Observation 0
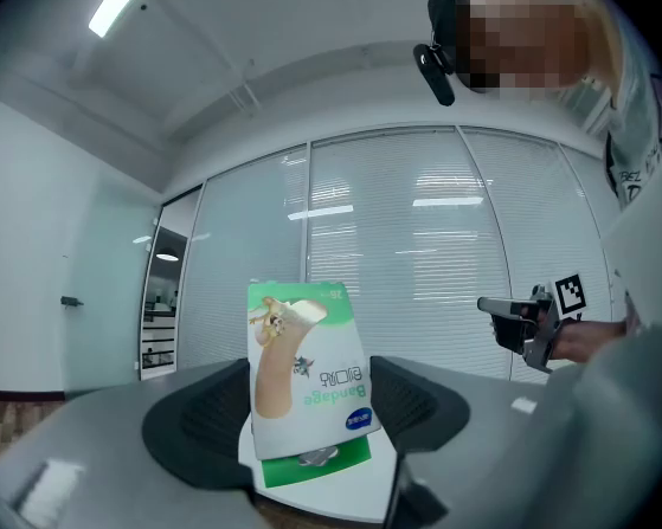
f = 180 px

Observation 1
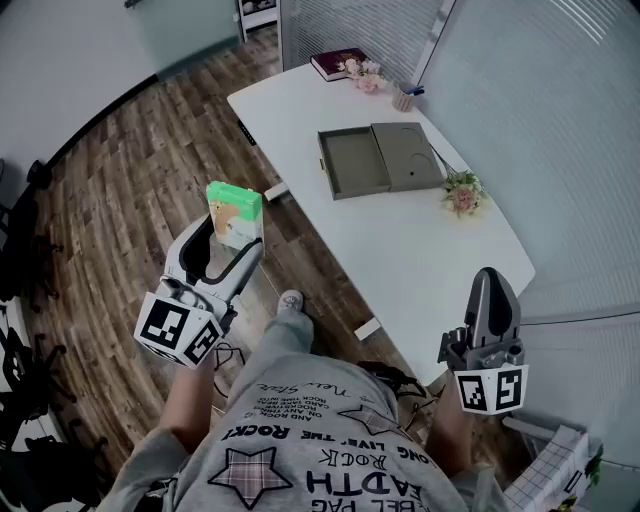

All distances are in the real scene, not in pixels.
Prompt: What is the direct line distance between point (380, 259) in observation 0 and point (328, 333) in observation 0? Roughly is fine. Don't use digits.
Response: eight hundred fifty-nine millimetres

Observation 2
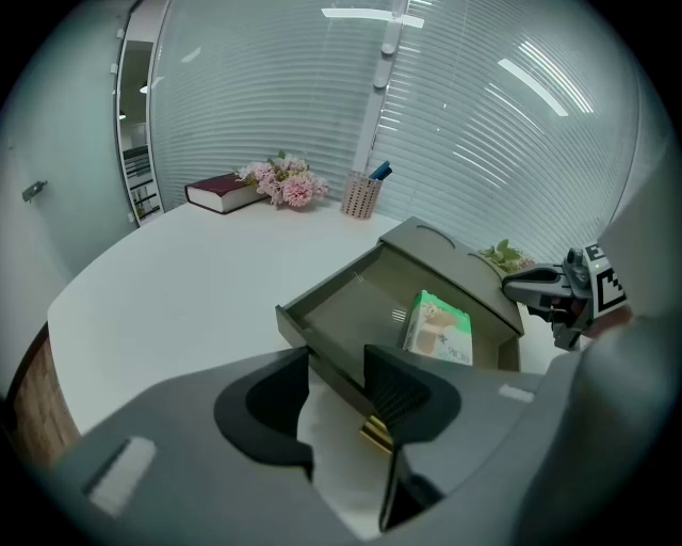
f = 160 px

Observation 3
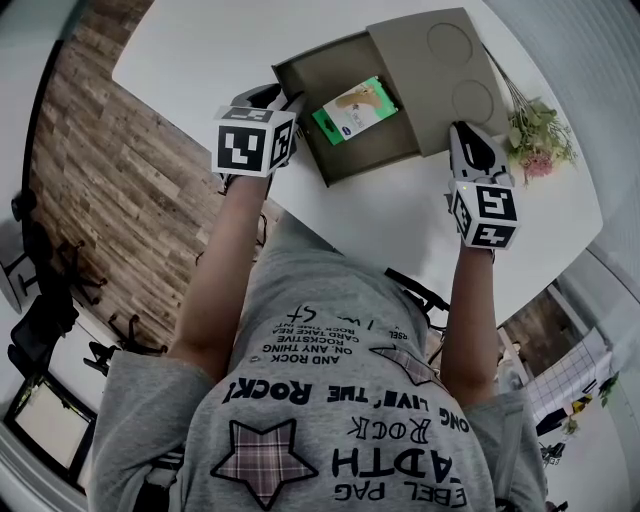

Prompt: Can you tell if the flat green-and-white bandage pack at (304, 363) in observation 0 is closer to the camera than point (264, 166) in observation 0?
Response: yes

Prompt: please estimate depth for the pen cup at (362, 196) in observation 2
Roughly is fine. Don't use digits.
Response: three hundred thirty-three millimetres

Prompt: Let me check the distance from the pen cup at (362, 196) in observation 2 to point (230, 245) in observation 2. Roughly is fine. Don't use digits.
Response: two hundred seventy-seven millimetres

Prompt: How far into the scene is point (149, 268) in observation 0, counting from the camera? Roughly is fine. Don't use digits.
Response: one thousand five hundred twenty-one millimetres

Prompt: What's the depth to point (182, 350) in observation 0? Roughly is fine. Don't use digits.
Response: one thousand forty-five millimetres

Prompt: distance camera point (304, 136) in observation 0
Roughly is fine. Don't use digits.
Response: one thousand two hundred seventy-six millimetres

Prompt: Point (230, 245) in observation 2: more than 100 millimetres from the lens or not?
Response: yes

